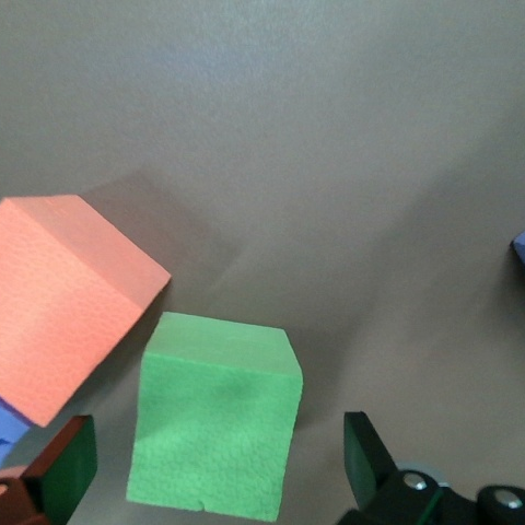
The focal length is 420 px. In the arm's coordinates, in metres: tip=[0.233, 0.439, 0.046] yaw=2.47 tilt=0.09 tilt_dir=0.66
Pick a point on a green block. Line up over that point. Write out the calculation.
Green block: pixel (220, 383)
Going straight down, the gripper lands at: (220, 418)
Gap right in the picture ≈ 0.001 m
Gap up in the picture ≈ 0.018 m
Picture right, in the arm's axes = (cos(yaw), sin(yaw)) = (cos(2.47), sin(2.47)) = (-0.783, 0.622)
Picture up, in the arm's axes = (-sin(yaw), cos(yaw)) = (-0.622, -0.783)
Move = gap right × picture right + gap up × picture up = 0.001 × (-0.783, 0.622) + 0.018 × (-0.622, -0.783) = (-0.012, -0.013) m
Goal = tip + move = (0.233, 0.439) + (-0.012, -0.013) = (0.221, 0.426) m
Distance to move = √((-0.012)² + (-0.013)²) = 0.018 m
Lined up before the move (within 0.02 m)? 0.018 < 0.02, so yes
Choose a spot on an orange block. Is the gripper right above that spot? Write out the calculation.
Orange block: pixel (45, 290)
Going straight down, the gripper lands at: (220, 418)
Gap right in the picture ≈ -0.056 m
Gap up in the picture ≈ 0.055 m
Picture right, in the arm's axes = (cos(yaw), sin(yaw)) = (cos(2.47), sin(2.47)) = (-0.783, 0.622)
Picture up, in the arm's axes = (-sin(yaw), cos(yaw)) = (-0.622, -0.783)
Move = gap right × picture right + gap up × picture up = -0.056 × (-0.783, 0.622) + 0.055 × (-0.622, -0.783) = (0.010, -0.078) m
Goal = tip + move = (0.233, 0.439) + (0.010, -0.078) = (0.243, 0.361) m
Distance to move = √(0.010² + (-0.078)²) = 0.079 m
Lined up (within 0.02 m)? 0.079 ≥ 0.02, so no
